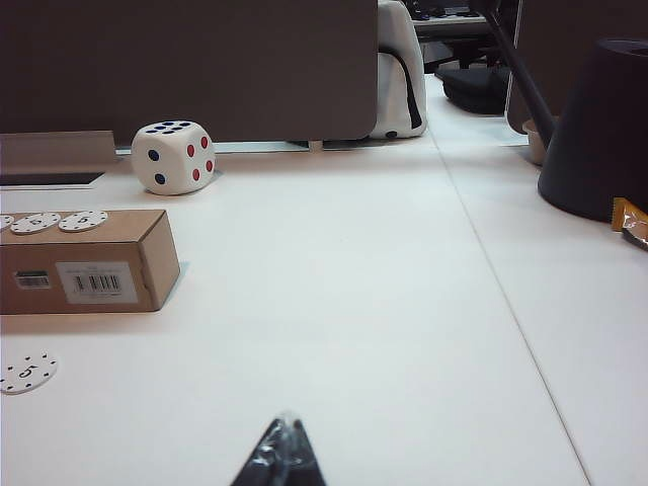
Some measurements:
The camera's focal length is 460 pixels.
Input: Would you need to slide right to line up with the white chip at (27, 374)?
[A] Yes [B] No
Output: [B] No
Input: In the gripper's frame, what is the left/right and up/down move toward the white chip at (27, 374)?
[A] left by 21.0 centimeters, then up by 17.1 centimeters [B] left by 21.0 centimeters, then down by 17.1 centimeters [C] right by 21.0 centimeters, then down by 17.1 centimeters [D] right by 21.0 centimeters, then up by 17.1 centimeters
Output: [B] left by 21.0 centimeters, then down by 17.1 centimeters
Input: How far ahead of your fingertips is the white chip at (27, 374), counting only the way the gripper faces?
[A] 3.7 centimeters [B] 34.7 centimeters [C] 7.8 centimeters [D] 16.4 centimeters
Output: [D] 16.4 centimeters
